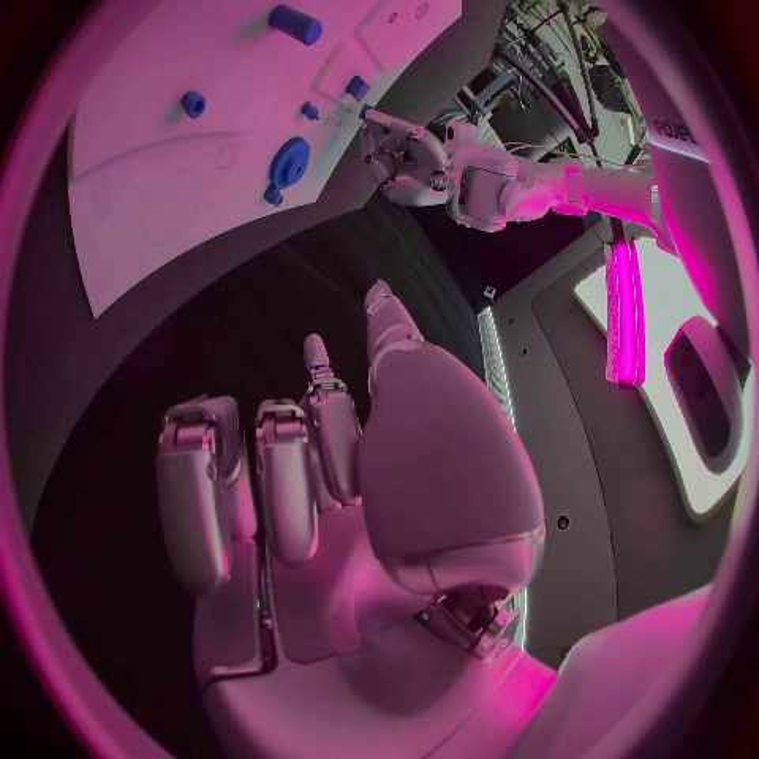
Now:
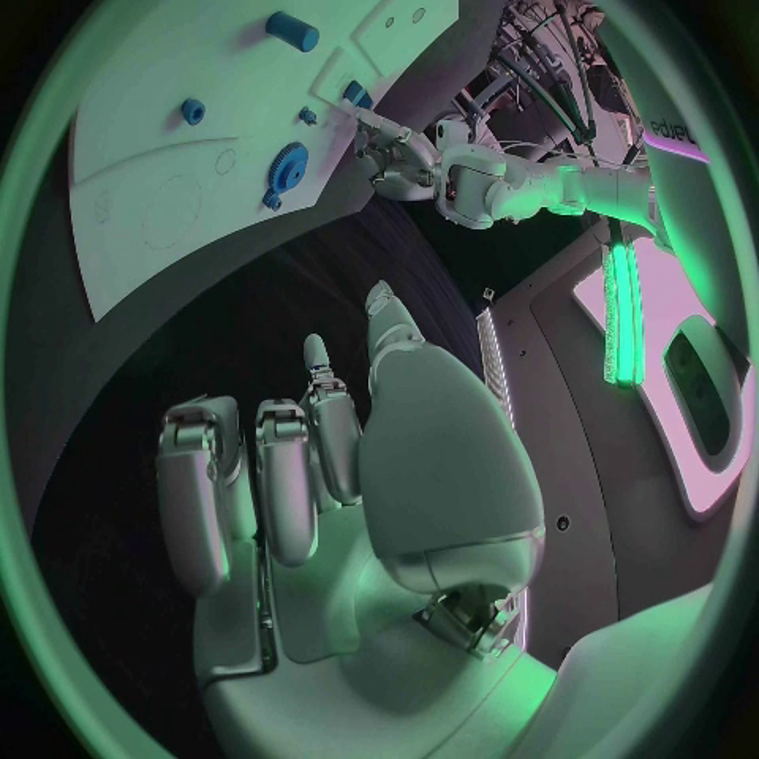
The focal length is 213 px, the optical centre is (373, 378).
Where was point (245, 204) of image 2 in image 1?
[246, 200]
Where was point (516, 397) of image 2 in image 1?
[517, 397]
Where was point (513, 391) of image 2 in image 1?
[514, 391]
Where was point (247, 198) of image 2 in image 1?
[248, 193]
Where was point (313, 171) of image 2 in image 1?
[315, 167]
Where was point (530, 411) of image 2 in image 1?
[531, 410]
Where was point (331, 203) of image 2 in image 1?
[332, 199]
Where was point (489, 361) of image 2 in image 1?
[490, 362]
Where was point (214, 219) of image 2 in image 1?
[214, 214]
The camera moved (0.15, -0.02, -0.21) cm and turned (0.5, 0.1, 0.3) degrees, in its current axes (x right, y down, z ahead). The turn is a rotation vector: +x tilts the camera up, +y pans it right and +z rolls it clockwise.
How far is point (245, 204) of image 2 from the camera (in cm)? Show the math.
Same point in image 1: (246, 200)
Lens distortion: too large to triangulate
Depth ≈ 20.7 cm
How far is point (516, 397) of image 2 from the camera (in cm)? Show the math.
Same point in image 1: (517, 397)
Lens distortion: too large to triangulate
Depth ≈ 169.0 cm
